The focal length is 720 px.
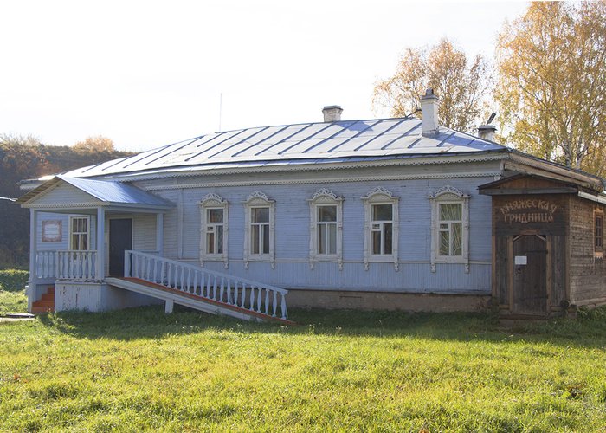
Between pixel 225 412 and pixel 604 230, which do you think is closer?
pixel 225 412

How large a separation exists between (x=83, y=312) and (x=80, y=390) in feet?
29.1

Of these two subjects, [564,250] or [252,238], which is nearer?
[564,250]

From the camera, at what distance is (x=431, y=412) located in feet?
24.6

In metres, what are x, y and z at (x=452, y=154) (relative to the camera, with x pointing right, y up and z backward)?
(3.33, 1.38, -15.98)

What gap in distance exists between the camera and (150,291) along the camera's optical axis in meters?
17.3

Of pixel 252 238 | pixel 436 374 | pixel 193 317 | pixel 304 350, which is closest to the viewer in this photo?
pixel 436 374

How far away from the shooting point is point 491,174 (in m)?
15.9

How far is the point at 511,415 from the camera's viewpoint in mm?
7359

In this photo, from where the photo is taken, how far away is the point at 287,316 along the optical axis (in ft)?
55.5

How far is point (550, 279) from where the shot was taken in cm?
1459

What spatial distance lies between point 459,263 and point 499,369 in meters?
6.94

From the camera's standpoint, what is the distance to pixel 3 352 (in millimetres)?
11836

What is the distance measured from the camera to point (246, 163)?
18.8 meters

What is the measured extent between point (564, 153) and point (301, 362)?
22.5m

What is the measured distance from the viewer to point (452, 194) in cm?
1633

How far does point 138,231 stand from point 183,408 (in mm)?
12954

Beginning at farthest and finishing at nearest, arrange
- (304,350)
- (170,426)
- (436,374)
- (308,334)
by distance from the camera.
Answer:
(308,334)
(304,350)
(436,374)
(170,426)

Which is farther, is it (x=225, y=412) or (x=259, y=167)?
(x=259, y=167)

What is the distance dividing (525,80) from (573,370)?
2223 cm

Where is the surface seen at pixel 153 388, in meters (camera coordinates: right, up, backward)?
(-1.84, -2.12, -8.83)

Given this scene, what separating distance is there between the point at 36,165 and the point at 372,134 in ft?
93.9

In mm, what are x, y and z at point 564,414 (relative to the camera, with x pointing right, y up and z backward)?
(2706, -2051, -7422)
